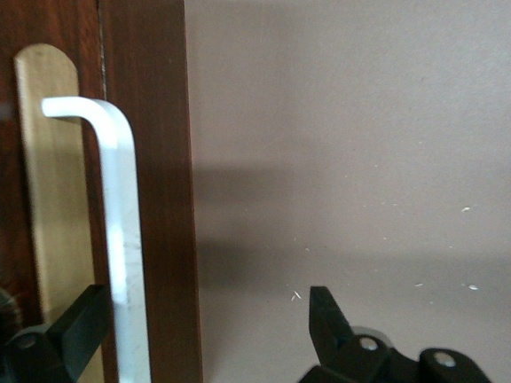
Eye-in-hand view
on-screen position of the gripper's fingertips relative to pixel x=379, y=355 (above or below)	above
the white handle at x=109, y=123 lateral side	left
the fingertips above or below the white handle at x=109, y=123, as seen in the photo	below
